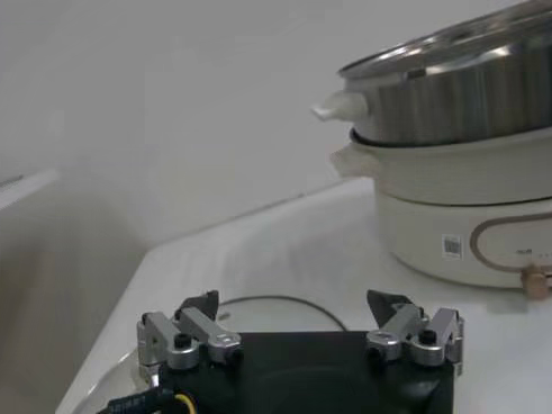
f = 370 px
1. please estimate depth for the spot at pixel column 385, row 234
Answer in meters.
About 0.427 meters
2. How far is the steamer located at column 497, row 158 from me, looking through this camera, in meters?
About 0.280 meters
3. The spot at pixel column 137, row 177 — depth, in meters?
About 0.695 meters
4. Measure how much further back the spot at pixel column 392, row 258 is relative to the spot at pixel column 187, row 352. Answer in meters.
About 0.286 meters
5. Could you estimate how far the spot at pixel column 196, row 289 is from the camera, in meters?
About 0.517 meters
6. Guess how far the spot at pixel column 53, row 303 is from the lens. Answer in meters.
About 0.765 meters
